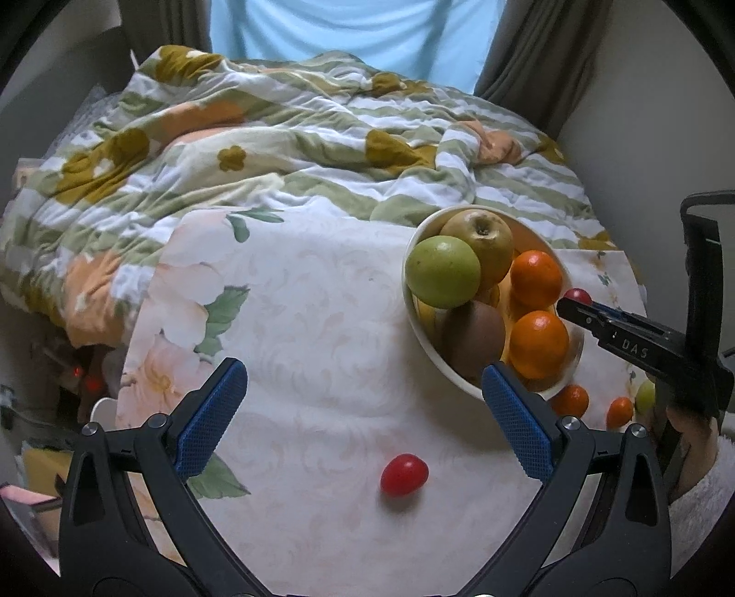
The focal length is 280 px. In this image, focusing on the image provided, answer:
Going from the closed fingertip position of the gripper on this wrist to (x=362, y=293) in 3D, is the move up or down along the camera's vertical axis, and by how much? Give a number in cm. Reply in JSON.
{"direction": "up", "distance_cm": 2.4}

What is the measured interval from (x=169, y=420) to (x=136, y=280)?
1.611 feet

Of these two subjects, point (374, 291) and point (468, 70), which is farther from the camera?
point (468, 70)

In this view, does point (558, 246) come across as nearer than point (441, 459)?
No

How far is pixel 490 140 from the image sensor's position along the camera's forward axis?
724mm

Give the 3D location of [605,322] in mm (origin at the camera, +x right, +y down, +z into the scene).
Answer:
(174, 30, 150)

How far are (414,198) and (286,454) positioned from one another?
0.451 metres

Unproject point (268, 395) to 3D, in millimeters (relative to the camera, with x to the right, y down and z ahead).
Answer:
(-74, 86, 192)

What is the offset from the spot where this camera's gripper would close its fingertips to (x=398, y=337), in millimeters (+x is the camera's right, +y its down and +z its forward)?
(27, 12, 100)

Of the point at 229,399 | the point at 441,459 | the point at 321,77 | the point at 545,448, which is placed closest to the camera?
the point at 545,448

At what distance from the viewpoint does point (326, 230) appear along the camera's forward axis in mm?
277

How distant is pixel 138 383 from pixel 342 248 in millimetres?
227

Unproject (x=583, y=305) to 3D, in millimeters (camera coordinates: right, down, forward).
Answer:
(180, 20, 184)

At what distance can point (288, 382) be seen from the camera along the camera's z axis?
0.656ft

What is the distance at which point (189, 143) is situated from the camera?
0.518m

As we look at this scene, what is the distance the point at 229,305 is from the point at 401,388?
0.157 m

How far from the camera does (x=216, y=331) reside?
208mm

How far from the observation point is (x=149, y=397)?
16.8 cm

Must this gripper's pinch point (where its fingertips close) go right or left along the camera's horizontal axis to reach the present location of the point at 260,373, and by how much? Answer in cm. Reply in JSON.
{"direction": "left", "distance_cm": 8.1}

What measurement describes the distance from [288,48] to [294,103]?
0.701m

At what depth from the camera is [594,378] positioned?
234 mm

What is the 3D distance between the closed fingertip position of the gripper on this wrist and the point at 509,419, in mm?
72

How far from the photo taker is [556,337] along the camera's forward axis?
18.7 centimetres

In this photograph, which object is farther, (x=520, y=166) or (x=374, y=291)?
(x=520, y=166)

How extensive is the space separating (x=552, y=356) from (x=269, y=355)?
0.738 ft

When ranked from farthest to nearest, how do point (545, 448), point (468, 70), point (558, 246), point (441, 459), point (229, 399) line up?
1. point (468, 70)
2. point (558, 246)
3. point (441, 459)
4. point (229, 399)
5. point (545, 448)

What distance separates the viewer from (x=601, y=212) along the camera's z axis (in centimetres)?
79.3
